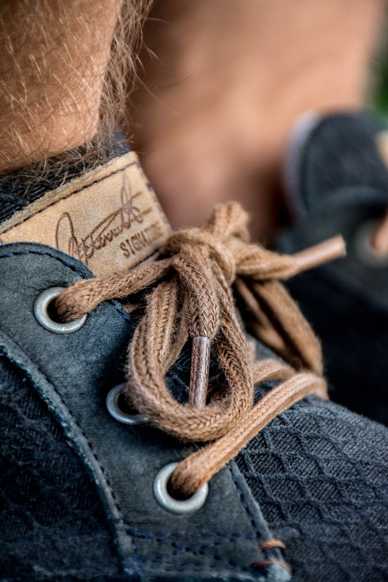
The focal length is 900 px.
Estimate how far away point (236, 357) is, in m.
0.19
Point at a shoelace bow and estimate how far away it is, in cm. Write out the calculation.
Pixel: (216, 326)
Edge pixels: (195, 491), (220, 205)
Size in pixels = √((220 − 195)² + (491 − 205)²) = 287 px
Actual size ≈ 6.2 cm
Distance from the camera = focal length × actual size / size in pixels = 900 × 6.2 / 287 = 19.4 cm
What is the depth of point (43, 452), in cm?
18.0
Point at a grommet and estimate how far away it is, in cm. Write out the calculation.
Pixel: (170, 500)
Edge pixels: (154, 479), (199, 508)
Size in pixels = √((199 − 154)² + (508 − 479)²) = 54 px
Actual size ≈ 1.1 cm
Distance from the camera = focal length × actual size / size in pixels = 900 × 1.1 / 54 = 18.3 cm
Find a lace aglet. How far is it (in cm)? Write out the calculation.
Pixel: (199, 371)
Edge pixels: (196, 407), (202, 335)
Size in pixels = √((202 − 196)² + (407 − 335)²) = 72 px
Actual size ≈ 1.5 cm
Distance from the camera = focal length × actual size / size in pixels = 900 × 1.5 / 72 = 18.8 cm
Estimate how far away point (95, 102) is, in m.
0.20
